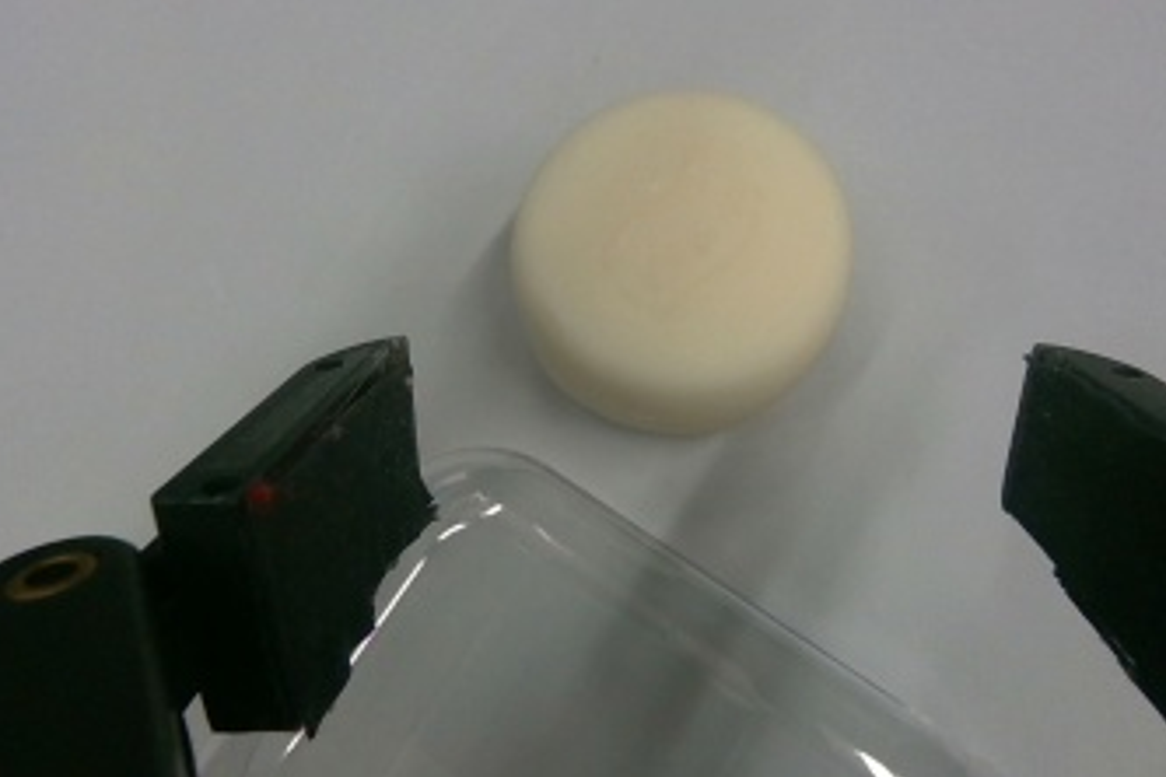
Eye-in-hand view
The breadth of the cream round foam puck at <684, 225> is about 2.4 in.
